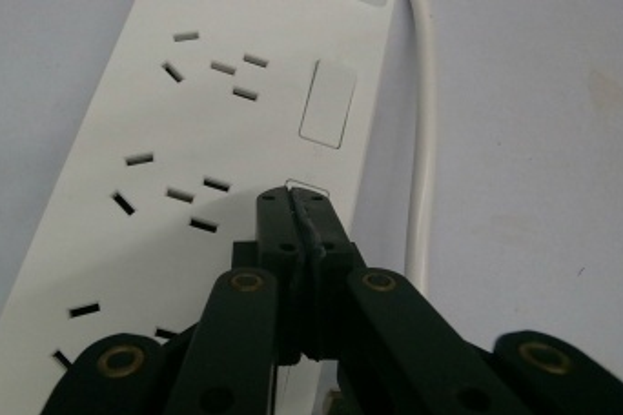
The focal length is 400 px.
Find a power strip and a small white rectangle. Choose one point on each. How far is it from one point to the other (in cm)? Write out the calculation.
Power strip: at (232, 110), depth ≈ 12.2 cm
Small white rectangle: at (328, 104), depth ≈ 12.8 cm
Gap across the image ≈ 3.1 cm
Depth gap = 12.8 − 12.2 = 0.6 cm
Straight-line distance = √(gap across the image² + depth gap²) = √(3.1² + 0.6²) = 3.2 cm
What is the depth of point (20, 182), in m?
0.131
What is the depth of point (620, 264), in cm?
16.0
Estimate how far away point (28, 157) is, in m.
0.134
